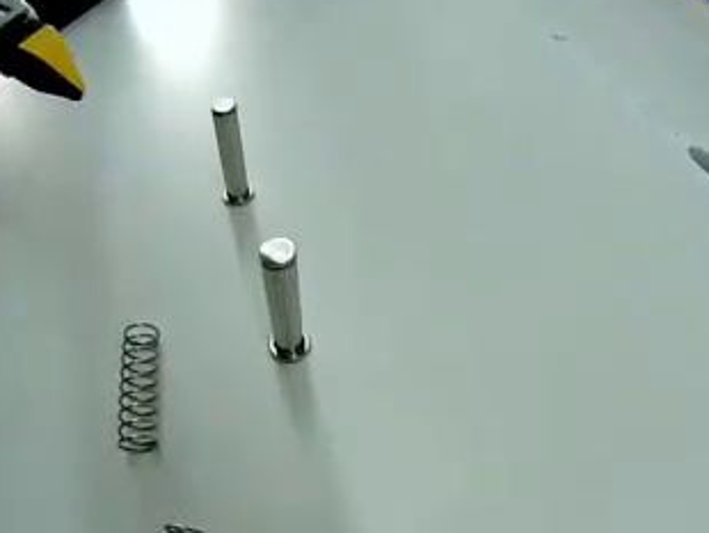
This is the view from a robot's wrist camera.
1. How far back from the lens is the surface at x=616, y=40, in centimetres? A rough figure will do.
49 cm.
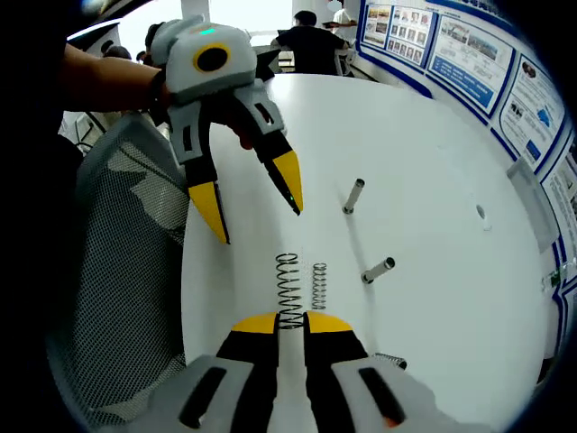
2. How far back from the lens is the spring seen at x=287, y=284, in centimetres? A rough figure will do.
21 cm.
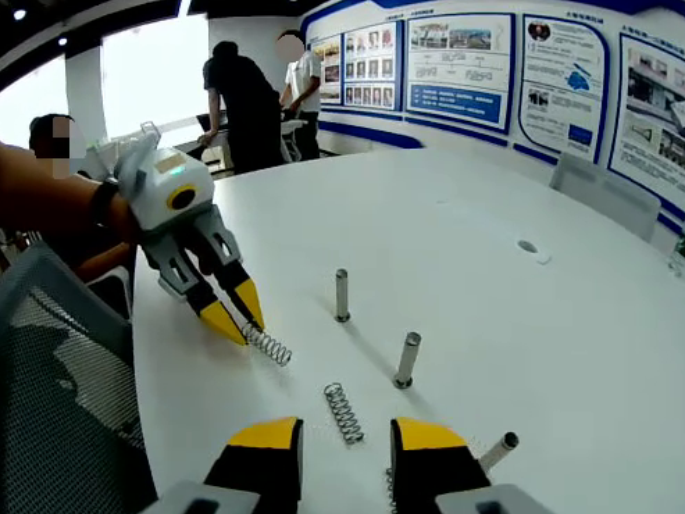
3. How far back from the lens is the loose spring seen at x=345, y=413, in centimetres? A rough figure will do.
20 cm.
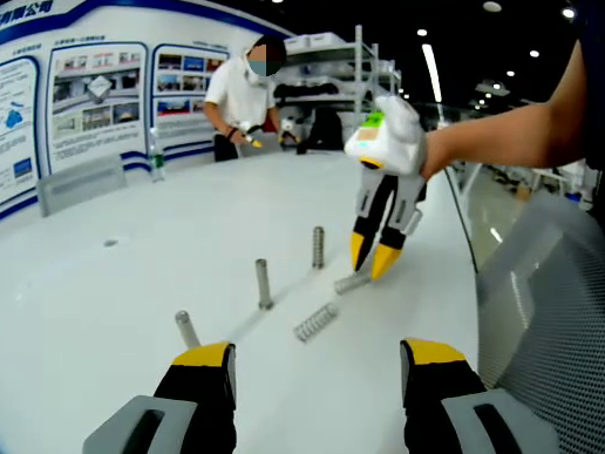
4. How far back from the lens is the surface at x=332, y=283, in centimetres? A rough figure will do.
30 cm.
